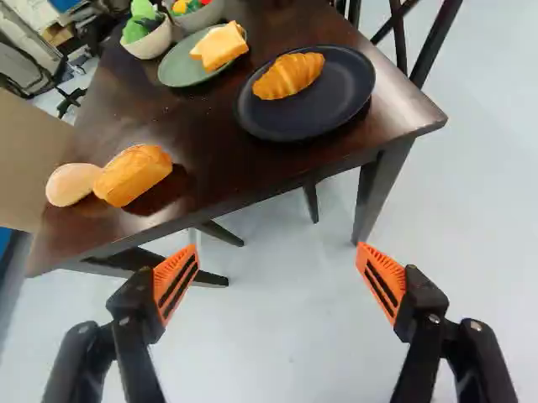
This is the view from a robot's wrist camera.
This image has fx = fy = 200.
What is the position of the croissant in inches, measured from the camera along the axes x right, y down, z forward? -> (0.9, -9.4, 14.0)
